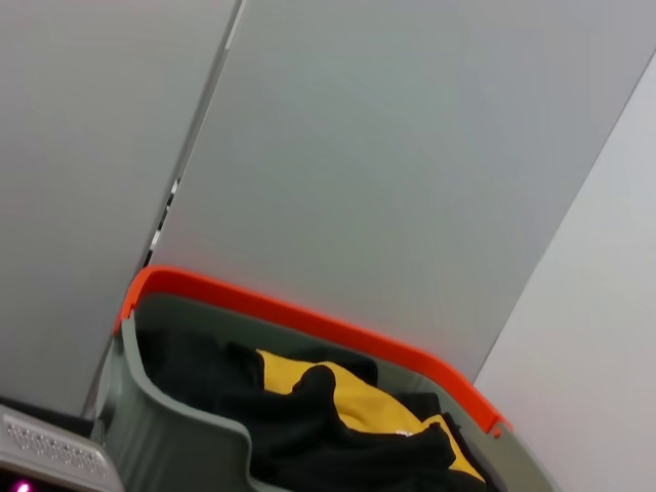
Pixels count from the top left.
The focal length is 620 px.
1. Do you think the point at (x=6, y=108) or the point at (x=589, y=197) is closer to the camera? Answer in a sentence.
The point at (x=6, y=108) is in front.
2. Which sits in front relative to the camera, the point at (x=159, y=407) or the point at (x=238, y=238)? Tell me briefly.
Going with the point at (x=159, y=407).
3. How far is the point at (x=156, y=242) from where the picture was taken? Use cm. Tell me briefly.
59.6 centimetres.
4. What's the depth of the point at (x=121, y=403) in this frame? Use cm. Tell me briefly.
41.5 centimetres from the camera.
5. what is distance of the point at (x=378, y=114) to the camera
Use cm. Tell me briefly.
Depth: 59.3 centimetres.
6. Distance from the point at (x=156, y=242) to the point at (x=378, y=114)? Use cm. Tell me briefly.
Best guess: 24.5 centimetres.
